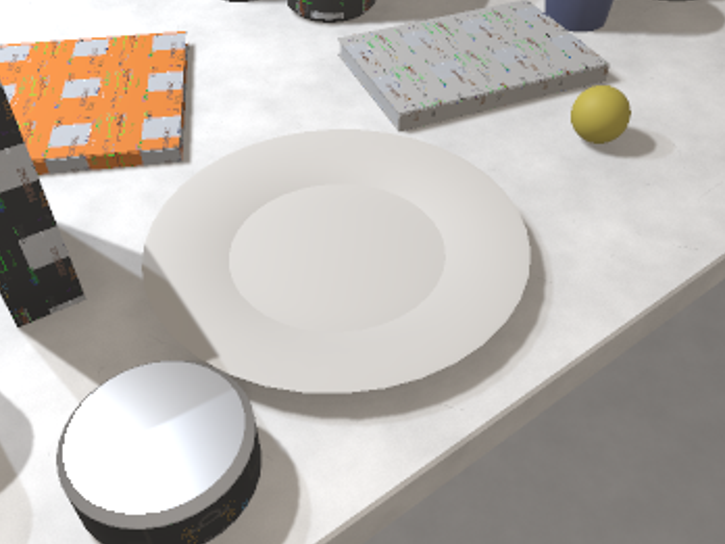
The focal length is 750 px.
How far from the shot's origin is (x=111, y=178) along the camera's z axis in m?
0.509

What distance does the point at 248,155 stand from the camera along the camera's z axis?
50.3 centimetres

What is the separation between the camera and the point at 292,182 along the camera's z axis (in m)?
0.494

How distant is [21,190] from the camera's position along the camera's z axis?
36.6 centimetres

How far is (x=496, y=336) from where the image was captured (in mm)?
406

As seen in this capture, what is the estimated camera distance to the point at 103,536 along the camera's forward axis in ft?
1.016

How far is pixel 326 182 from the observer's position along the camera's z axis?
19.53 inches

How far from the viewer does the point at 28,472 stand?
349mm

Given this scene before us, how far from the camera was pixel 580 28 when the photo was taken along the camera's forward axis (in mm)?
648
